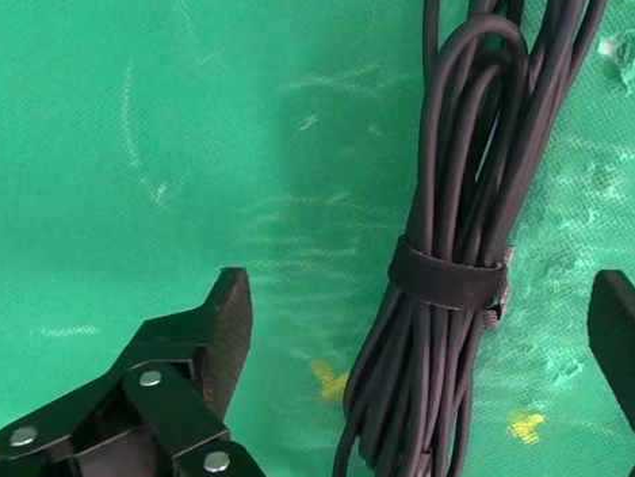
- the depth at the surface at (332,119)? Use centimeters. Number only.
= 16.4
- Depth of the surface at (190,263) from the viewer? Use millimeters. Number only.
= 180
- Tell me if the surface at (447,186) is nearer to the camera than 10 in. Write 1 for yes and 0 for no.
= 1
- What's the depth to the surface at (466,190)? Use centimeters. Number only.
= 14.8
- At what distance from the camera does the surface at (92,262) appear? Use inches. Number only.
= 7.2
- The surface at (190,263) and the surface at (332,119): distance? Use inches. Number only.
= 2.4
